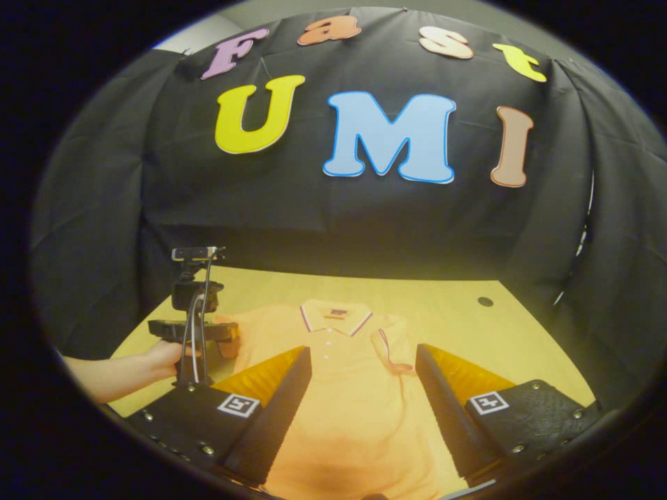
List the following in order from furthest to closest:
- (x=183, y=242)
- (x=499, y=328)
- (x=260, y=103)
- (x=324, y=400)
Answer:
(x=183, y=242)
(x=260, y=103)
(x=499, y=328)
(x=324, y=400)

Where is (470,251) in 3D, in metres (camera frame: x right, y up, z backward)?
(0.445, -0.004, -0.624)

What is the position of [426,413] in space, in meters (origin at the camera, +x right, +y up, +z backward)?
(0.147, -0.320, -0.253)

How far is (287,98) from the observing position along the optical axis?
1.592ft

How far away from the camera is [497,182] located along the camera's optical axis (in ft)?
1.619

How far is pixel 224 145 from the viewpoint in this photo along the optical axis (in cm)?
55.7

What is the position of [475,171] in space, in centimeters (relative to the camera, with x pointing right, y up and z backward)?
(39.3, 26.2, -49.7)

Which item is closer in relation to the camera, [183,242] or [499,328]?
[499,328]

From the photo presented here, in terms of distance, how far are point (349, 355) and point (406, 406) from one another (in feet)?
0.553

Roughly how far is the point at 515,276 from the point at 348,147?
76.4cm

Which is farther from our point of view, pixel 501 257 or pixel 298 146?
pixel 501 257

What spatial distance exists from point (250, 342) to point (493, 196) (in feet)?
2.581

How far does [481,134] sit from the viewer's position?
437mm

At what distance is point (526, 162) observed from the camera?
0.435 m

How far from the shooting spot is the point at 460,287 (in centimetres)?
63.5

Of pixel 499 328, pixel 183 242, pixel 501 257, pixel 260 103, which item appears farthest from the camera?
pixel 183 242

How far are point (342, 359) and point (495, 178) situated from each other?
67.6 centimetres

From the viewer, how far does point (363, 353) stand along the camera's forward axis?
1.332ft

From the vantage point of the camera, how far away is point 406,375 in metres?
0.335

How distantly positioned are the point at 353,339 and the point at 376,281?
277 mm

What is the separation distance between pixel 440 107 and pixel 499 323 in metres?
0.703

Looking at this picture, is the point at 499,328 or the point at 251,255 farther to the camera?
the point at 251,255

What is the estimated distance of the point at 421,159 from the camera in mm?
513
